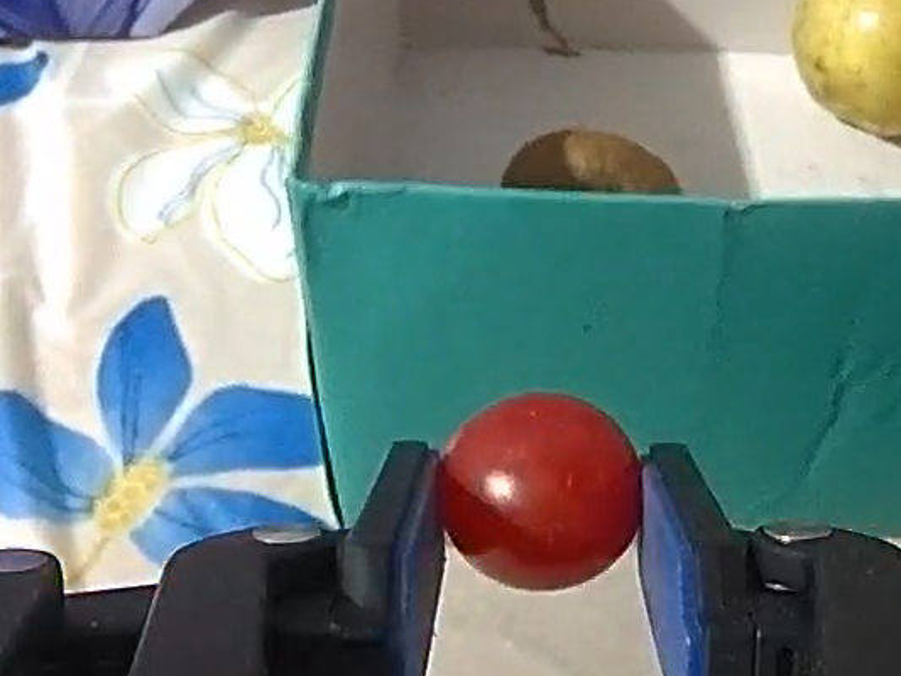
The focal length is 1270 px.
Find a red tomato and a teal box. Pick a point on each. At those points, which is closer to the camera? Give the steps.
Red tomato: at (538, 494), depth ≈ 12.8 cm
Teal box: at (868, 325), depth ≈ 23.6 cm
Comparison: 12.8 < 23.6
Closer: red tomato
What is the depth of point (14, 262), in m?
0.356
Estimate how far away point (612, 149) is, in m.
0.311
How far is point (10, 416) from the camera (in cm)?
31.1
